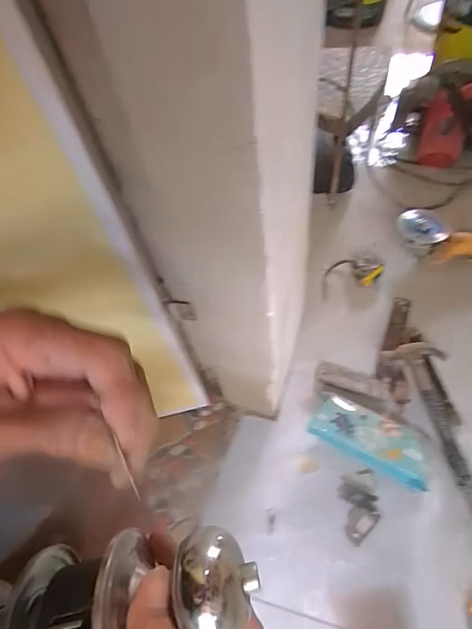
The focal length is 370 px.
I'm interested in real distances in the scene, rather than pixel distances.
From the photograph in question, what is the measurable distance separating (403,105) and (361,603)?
1180 mm

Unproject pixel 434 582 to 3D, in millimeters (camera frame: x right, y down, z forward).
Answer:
(265, 358, 449)

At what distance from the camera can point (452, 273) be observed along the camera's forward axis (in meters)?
0.745

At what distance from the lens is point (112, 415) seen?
0.160 meters

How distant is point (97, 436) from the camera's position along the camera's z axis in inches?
6.30

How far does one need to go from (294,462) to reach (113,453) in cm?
47.6

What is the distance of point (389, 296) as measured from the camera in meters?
0.753

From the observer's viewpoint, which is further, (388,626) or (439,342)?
(439,342)

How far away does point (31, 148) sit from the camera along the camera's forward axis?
0.239 m

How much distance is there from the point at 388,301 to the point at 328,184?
367mm

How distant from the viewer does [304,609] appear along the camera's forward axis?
46.1 cm

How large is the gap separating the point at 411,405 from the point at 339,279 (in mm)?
317

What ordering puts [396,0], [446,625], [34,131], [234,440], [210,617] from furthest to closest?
1. [396,0]
2. [234,440]
3. [446,625]
4. [34,131]
5. [210,617]

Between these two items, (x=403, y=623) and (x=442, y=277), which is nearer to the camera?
(x=403, y=623)

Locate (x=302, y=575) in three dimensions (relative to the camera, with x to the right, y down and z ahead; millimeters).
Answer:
(93, 361, 480)

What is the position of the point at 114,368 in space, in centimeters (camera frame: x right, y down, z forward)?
(-5.1, 2.3, 16.0)

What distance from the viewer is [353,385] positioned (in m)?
0.630

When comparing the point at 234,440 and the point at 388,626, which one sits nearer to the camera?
the point at 388,626

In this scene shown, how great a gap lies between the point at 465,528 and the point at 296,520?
0.240 metres

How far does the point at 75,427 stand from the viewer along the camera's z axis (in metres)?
0.159

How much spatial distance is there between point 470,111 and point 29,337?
1.134 meters

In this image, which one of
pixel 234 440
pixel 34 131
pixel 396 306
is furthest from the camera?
pixel 396 306

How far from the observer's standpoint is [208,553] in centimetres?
18.0
